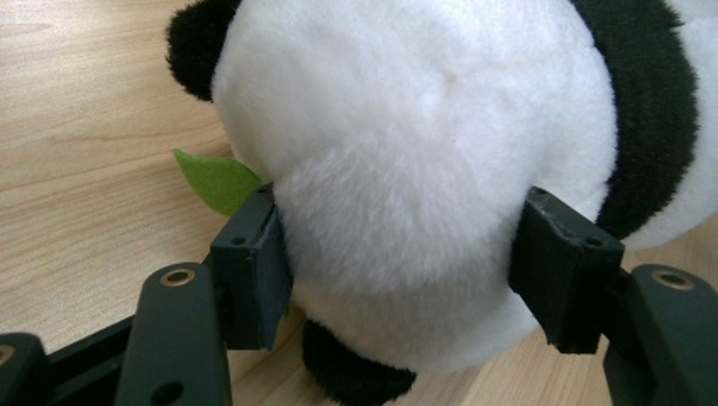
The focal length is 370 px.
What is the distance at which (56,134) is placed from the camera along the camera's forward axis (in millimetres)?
133

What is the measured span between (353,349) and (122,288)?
0.08 metres

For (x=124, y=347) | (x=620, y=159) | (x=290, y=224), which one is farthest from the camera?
(x=620, y=159)

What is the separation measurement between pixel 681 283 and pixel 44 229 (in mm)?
165

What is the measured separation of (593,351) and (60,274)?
144 mm

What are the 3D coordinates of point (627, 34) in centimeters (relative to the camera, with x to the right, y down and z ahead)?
(7.8, -4.9, 10.6)

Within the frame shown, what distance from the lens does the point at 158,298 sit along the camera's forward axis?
6.3 cm

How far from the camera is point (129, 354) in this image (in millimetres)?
51

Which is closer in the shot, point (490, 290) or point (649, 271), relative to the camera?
point (649, 271)

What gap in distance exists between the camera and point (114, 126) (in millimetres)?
144

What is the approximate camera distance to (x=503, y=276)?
97mm

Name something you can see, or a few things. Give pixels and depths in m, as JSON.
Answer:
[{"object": "green leaf", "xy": [214, 180], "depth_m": 0.120}]

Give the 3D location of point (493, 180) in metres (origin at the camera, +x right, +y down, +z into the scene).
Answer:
(0.035, -0.006, 0.095)

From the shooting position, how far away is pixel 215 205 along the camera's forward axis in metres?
0.14

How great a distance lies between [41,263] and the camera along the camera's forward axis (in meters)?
0.11

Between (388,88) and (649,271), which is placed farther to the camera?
(388,88)

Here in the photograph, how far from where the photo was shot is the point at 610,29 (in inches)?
4.18
